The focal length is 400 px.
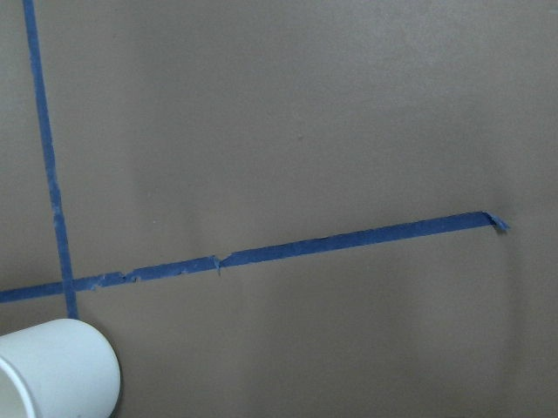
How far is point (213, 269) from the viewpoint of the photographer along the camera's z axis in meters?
0.292

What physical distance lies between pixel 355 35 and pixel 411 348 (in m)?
0.211

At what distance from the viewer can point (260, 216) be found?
28.5 cm

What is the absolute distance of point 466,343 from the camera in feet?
0.832

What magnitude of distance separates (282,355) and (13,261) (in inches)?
9.22

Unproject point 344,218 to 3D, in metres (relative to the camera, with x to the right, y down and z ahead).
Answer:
(0.044, 0.007, 0.272)

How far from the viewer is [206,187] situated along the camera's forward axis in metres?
0.294

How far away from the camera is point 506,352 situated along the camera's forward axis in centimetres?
24.8

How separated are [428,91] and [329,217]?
10.4cm

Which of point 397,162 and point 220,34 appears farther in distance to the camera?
point 220,34

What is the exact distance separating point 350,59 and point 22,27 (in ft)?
0.899

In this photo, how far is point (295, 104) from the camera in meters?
0.281

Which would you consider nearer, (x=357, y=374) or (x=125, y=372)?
(x=357, y=374)

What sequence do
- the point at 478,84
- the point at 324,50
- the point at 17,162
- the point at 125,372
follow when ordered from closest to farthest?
the point at 478,84
the point at 324,50
the point at 125,372
the point at 17,162

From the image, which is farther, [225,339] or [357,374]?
[225,339]

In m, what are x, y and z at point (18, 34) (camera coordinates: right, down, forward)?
(-0.218, -0.145, 0.335)

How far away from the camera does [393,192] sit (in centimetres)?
26.5

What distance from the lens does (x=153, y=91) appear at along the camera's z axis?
30.5cm

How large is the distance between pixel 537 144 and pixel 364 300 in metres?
0.144

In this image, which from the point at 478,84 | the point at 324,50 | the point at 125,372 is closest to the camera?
the point at 478,84

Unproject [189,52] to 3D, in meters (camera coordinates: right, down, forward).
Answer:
(-0.067, -0.115, 0.300)

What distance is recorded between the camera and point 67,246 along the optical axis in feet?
1.049

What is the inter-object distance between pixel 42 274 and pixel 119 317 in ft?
0.250
